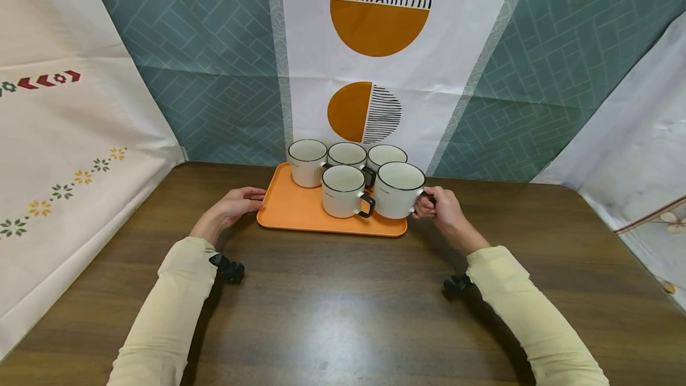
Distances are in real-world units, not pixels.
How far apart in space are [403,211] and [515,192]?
33.9 cm

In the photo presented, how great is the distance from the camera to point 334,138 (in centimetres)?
57.1

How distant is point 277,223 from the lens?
507mm

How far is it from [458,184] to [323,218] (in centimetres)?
36.1

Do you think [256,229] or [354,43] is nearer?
[354,43]

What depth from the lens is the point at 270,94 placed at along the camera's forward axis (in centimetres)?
49.7

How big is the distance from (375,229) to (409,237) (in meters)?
0.069

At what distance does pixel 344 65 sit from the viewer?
456 mm

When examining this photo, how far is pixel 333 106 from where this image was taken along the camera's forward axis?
51.5 cm

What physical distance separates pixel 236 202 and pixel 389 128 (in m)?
0.352

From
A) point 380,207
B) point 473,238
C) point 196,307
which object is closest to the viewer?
point 196,307

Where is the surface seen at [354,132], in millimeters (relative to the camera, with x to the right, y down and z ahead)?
(18, -150, 557)

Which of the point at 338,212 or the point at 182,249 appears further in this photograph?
the point at 338,212

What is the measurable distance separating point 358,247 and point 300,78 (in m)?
0.371

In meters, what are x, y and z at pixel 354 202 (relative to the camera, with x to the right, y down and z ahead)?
(0.016, 0.020, 0.515)

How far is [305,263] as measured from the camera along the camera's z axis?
45.3 centimetres

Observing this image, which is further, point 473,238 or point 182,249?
point 473,238

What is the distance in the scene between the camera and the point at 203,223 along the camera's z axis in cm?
40.2

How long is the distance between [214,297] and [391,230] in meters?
0.332

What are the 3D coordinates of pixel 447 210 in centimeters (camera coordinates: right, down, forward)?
(16.1, 3.0, 40.5)

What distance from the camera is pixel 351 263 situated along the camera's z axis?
0.457m

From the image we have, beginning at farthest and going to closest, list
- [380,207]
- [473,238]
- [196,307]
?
[380,207]
[473,238]
[196,307]

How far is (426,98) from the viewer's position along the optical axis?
1.612ft
